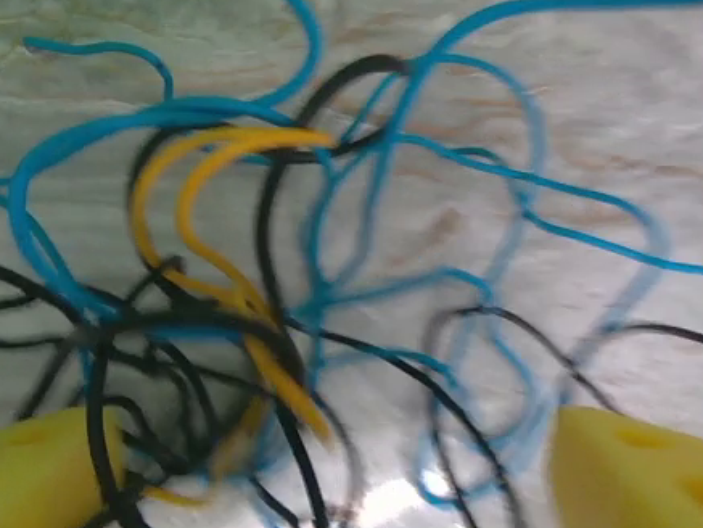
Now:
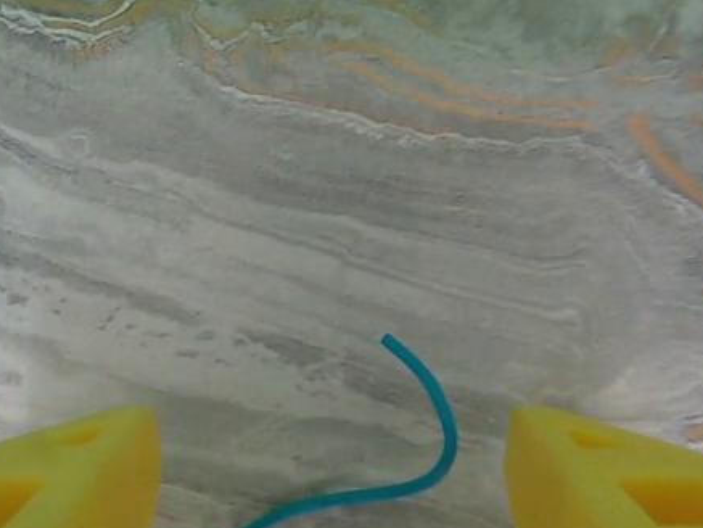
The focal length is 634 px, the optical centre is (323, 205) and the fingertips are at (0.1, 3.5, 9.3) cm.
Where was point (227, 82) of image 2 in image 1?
[6, 95]
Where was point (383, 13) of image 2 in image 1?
[116, 25]
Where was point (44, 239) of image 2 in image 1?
out of view
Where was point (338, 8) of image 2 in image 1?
[81, 27]
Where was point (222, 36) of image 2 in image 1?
out of view
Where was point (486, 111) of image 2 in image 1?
[207, 83]
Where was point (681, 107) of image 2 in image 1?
[332, 57]
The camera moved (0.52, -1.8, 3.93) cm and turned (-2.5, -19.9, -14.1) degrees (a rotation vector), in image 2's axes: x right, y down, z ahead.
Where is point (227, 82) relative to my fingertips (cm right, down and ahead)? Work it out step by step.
Same point in image 1: (6, 95)
Lens distortion: small
Corrected for the turn = (6, 95) rotated by (2.5, 19.9, 14.1) degrees = (280, 36)
Parallax in x = 280 − 227 = 53 px
Pixels from centre = 280 − 323 = -43 px
Depth = (focal length × move right − pixels from centre × move ahead) ÷ parallax = (634 × 0.52 − (-43) × 3.93) ÷ 53 = (329.68 − (-168.99)) ÷ 53 = 498.67 ÷ 53 = 9.4 cm
Right of the camera = (x − centre x) × depth ÷ focal length = (227 − 323) × 9.4 ÷ 634 = -1.4 cm
Down from the camera = (y − centre y) × depth ÷ focal length = (82 − 205) × 9.4 ÷ 634 = -1.8 cm
Offset = (right, down, depth) − fingertips = (-1.4, -1.8, 9.4) − (0.1, 3.5, 9.3) = (-1.5, -5.3, 0.1) cm
Is that point where the fingertips would close? no
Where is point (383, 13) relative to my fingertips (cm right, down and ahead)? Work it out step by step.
Same point in image 1: (116, 25)
Lens distortion: small
Corrected for the turn = (116, 25) rotated by (2.5, 19.9, 14.1) degrees = (391, -15)
Parallax in y = -15 − 13 = -28 px
Pixels from centre = -15 − 205 = -220 px
Depth = (focal length × move down − pixels from centre × move ahead) ÷ parallax = (634 × (-1.8) − (-220) × 3.93) ÷ (-28) = (-1141.2 − (-864.6)) ÷ (-28) = -276.6 ÷ (-28) = 9.9 cm
Right of the camera = (x − centre x) × depth ÷ focal length = (383 − 323) × 9.9 ÷ 634 = 0.9 cm
Down from the camera = (y − centre y) × depth ÷ focal length = (13 − 205) × 9.9 ÷ 634 = -3.0 cm
Offset = (right, down, depth) − fingertips = (0.9, -3.0, 9.9) − (0.1, 3.5, 9.3) = (0.8, -6.5, 0.6) cm
Is that point where the fingertips would close? no
